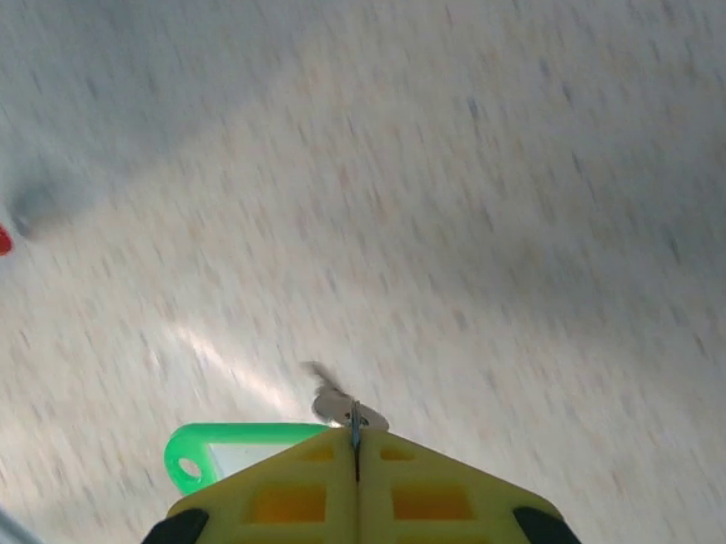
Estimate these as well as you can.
**Question:** What's the depth to point 57,509? Give it in millimetres. Tell me briefly.
**Answer:** 220 millimetres from the camera.

**Question:** Can you measure point 600,153 to point 57,509? Give it in millimetres. Tell me briefly.
**Answer:** ~269 millimetres

**Question:** Give an estimate of the distance between point 408,242 and point 644,386. Give it in millimetres. Answer in a sentence.
**Answer:** I get 95 millimetres.

**Question:** Point 408,242 — depth? Give it in millimetres. Answer in a sentence.
**Answer:** I'd estimate 181 millimetres.

**Question:** depth from camera for point 405,78
Give it in millimetres. Tell me briefly.
**Answer:** 177 millimetres or so.

**Question:** How far does point 17,264 lie from the point of view of this shot? Give it in millimetres. Answer in a sentence.
**Answer:** It's roughly 215 millimetres from the lens.

**Question:** How far into the scene is point 600,153, counting from the camera? Give it in millimetres. Answer in a sentence.
**Answer:** Point 600,153 sits about 167 millimetres away.

**Question:** How far apart, point to point, are point 434,289 and point 17,264? Give it in millimetres. Tell me briefly.
**Answer:** Straight line: 184 millimetres.

